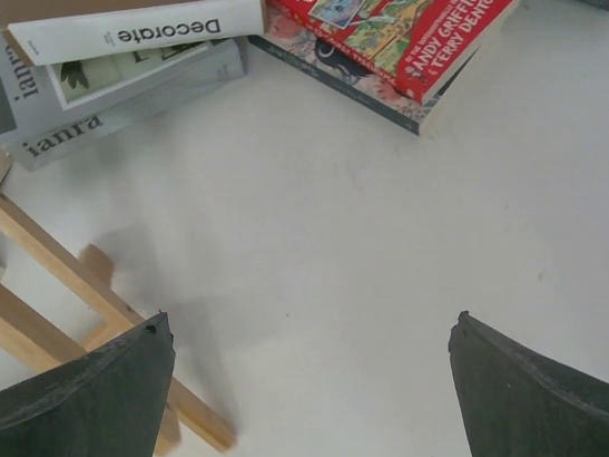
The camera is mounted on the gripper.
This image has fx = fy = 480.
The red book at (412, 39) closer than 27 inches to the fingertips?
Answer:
Yes
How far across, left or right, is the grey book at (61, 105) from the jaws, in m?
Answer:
0.222 metres to the left, more or less.
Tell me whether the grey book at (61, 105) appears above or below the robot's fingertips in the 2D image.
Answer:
The grey book at (61, 105) appears above the robot's fingertips in the 2D image.
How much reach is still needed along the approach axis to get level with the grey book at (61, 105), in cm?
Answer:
29.4 centimetres forward.
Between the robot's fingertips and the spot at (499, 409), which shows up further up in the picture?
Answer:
The robot's fingertips are further up in the picture.
